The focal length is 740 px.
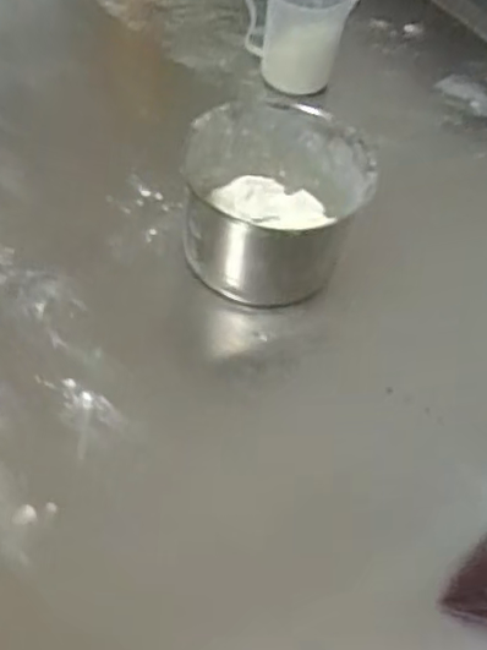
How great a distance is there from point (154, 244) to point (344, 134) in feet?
0.688

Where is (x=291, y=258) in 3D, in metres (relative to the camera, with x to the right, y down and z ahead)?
(0.042, -0.058, 0.667)

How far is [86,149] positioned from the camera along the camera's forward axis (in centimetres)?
82.8

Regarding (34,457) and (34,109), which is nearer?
(34,457)

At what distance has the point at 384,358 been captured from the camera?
2.158 feet

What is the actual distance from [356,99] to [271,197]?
0.207 meters

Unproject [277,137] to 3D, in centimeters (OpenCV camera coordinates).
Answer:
(3.2, -18.2, 74.5)

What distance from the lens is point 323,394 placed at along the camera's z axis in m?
0.643

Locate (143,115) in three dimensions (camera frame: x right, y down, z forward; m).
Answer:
(-0.115, -0.239, 0.863)

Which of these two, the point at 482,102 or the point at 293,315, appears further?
the point at 482,102

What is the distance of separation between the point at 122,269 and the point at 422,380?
11.89 inches

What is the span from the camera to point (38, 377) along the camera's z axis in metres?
0.635

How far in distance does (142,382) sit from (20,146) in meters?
0.350

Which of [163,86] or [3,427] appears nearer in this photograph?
[3,427]

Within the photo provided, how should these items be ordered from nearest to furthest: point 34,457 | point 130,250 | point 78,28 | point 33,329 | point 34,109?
1. point 34,457
2. point 33,329
3. point 130,250
4. point 34,109
5. point 78,28

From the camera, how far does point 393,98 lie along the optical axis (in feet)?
3.011

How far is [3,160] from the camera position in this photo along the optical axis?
2.658 feet

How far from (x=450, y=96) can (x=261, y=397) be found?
49.7 cm

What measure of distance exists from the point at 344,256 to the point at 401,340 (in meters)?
0.092

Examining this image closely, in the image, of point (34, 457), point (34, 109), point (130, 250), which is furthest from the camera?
point (34, 109)

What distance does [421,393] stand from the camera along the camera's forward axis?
653mm

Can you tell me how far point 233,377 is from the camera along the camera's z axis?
2.187 feet

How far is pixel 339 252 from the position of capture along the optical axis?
0.672 m
